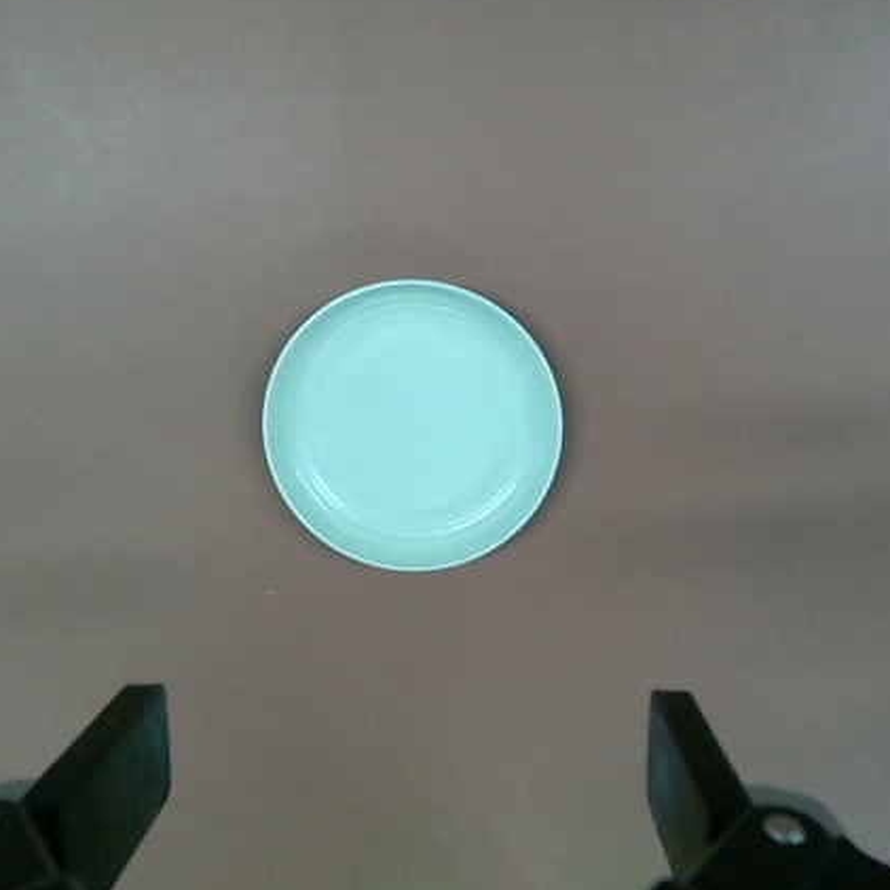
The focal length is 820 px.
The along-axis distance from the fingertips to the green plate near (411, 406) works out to 16 inches.
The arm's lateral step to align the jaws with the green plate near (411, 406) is 1 inch left.
